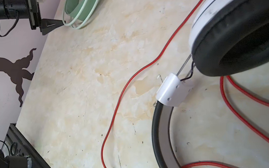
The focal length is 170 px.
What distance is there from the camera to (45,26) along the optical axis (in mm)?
468

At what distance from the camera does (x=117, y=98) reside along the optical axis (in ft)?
1.050

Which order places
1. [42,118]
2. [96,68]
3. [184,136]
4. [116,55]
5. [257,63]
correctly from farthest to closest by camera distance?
[42,118] → [96,68] → [116,55] → [184,136] → [257,63]

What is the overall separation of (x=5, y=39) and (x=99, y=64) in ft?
1.666

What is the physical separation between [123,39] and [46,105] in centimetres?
31.6

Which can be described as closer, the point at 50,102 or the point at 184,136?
the point at 184,136

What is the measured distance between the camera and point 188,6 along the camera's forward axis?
0.293 m

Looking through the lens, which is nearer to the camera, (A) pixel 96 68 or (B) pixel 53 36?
(A) pixel 96 68

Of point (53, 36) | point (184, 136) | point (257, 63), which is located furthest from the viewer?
point (53, 36)

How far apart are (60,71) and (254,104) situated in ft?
1.523

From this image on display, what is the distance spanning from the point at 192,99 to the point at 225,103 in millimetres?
36

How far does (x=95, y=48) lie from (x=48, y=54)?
0.303 metres

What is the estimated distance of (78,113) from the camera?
1.241 feet

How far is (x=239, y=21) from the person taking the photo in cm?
14.4

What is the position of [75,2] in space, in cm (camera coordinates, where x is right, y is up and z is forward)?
(-19.3, 24.9, 52.0)

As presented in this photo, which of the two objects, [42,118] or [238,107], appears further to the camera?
[42,118]

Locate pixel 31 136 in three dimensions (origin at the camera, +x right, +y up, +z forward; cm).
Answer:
(-33.0, -15.8, 48.7)

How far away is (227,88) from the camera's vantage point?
0.224 metres

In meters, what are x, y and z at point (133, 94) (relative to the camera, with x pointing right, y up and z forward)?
(-0.005, -0.016, 0.303)

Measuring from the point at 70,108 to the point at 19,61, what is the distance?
44.4cm

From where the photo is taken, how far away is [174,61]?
0.275 metres

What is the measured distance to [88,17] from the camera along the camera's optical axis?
449 millimetres

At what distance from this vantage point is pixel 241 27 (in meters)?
0.145
